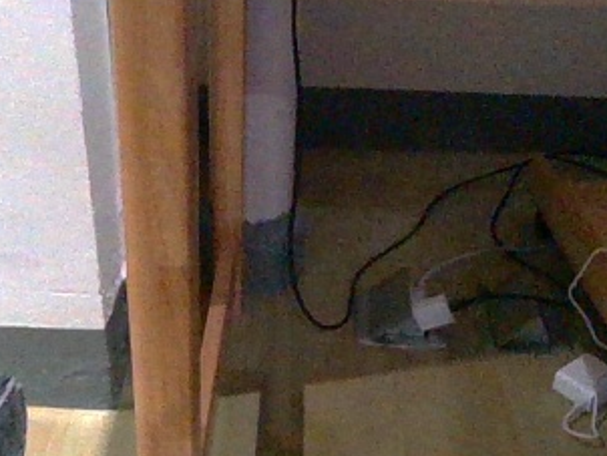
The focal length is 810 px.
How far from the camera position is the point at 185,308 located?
45.5 centimetres

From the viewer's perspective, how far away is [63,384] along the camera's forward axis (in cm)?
84.3

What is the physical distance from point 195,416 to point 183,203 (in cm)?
16.4

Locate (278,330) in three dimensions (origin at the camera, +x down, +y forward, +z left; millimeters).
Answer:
(133, 1040, 33)

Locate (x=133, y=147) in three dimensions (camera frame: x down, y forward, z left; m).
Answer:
(-0.040, 0.402, 0.086)

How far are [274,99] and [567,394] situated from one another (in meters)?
0.49

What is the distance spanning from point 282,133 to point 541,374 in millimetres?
435

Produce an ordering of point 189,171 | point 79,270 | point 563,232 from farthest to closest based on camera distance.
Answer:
point 563,232 > point 79,270 > point 189,171

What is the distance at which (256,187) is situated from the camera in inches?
37.32

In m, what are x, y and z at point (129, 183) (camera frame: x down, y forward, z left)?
(-0.023, 0.414, 0.090)

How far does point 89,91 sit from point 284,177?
0.32 metres

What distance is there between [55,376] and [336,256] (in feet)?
1.61

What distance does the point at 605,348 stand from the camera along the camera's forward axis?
40.50 inches

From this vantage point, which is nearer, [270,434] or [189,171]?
[189,171]

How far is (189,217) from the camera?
43.7cm

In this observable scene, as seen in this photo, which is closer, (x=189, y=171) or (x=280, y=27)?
(x=189, y=171)

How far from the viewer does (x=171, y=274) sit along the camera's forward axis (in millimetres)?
443

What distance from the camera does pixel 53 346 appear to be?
2.681ft

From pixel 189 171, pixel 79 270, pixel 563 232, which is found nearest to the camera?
pixel 189 171

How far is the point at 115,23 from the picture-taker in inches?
14.51

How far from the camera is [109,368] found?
2.735 ft

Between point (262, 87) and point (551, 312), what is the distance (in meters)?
0.52
